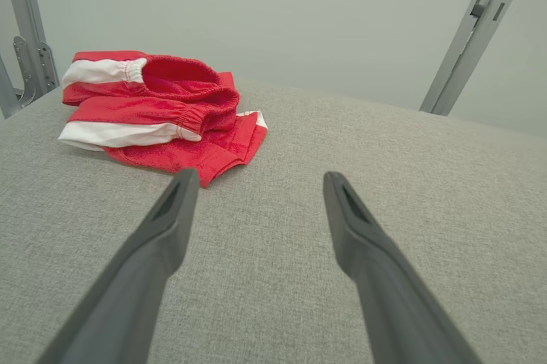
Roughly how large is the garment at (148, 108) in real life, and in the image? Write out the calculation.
Physical span ≈ 19.9 cm
Endpoints: (63, 82), (260, 142)
Span in pixels = √((260 - 63)² + (142 - 82)²) = 206 px
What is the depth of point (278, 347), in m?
0.171
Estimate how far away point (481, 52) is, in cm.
65.1
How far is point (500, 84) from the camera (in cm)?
68.0
